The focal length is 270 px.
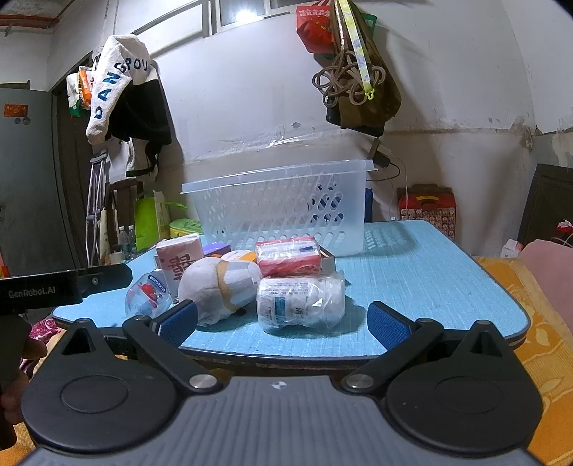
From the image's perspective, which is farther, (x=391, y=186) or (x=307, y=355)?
(x=391, y=186)

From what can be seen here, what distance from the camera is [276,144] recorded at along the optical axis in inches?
45.59

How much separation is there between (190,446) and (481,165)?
51.56 inches

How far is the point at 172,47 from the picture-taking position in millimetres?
1128

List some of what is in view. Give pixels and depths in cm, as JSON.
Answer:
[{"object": "red box", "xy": [425, 210], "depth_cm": 101.1}, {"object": "wrapped white jar", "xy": [301, 304], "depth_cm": 20.2}, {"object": "red pack", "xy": [288, 256], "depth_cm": 22.6}]

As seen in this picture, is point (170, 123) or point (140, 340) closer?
point (140, 340)

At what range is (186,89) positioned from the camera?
118.9cm

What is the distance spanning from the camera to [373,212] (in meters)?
1.121

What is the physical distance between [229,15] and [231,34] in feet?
0.700

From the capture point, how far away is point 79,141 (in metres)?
1.634

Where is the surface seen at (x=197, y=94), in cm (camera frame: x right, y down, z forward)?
(-44.6, -74.7, 118.6)

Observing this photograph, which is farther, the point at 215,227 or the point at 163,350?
the point at 215,227

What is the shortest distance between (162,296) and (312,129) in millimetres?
1021

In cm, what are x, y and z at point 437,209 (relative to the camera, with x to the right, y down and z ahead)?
(64.9, -12.8, 99.3)

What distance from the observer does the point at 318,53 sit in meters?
0.964

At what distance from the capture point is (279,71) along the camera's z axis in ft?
3.463

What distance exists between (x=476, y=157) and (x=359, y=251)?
3.276ft

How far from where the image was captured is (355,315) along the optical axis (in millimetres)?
226
